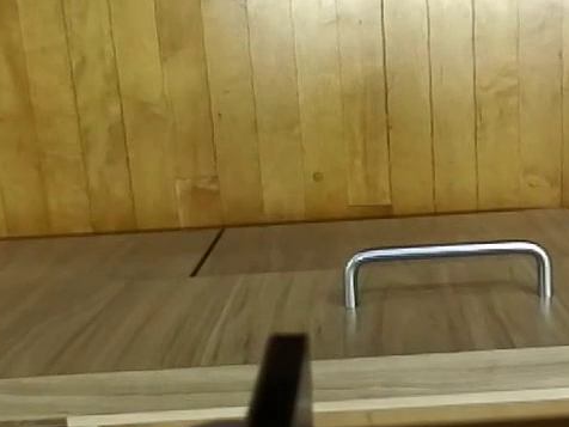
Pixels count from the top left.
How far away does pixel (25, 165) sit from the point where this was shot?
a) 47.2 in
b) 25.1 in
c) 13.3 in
a
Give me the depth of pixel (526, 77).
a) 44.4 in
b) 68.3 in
a
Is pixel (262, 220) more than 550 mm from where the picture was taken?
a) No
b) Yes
b
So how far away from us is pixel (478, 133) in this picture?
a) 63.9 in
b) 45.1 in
b
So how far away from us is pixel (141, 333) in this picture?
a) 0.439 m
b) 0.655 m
a
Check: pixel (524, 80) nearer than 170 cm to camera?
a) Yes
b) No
a
